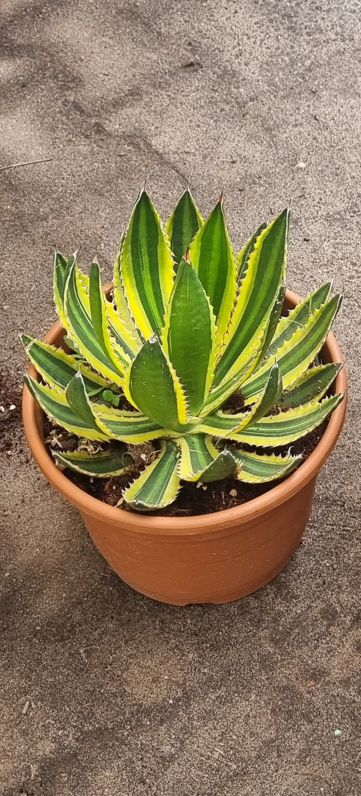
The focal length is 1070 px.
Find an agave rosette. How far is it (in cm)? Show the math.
Location: (186, 353)
Endpoints: (36, 396), (336, 310)
Span in pixels = √((336 − 36)² + (396 − 310)²) = 312 px
Actual span ≈ 29.2 cm
Distance = focal length × actual span ÷ span in pixels = 1070 × 29.2 ÷ 312 = 100.1 cm
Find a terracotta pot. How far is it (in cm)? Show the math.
Location: (201, 538)
Endpoints: (87, 524), (308, 517)
Span in pixels = √((308 − 87)² + (524 − 517)²) = 221 px
Actual span ≈ 22.0 cm
Distance = focal length × actual span ÷ span in pixels = 1070 × 22.0 ÷ 221 = 106.5 cm
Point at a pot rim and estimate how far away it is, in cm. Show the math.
Location: (191, 521)
Endpoints: (46, 475), (330, 451)
Span in pixels = √((330 − 46)² + (475 − 451)²) = 285 px
Actual span ≈ 26.4 cm
Distance = focal length × actual span ÷ span in pixels = 1070 × 26.4 ÷ 285 = 99.1 cm
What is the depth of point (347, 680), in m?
1.15
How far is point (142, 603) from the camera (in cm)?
122.6
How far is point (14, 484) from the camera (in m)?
1.33
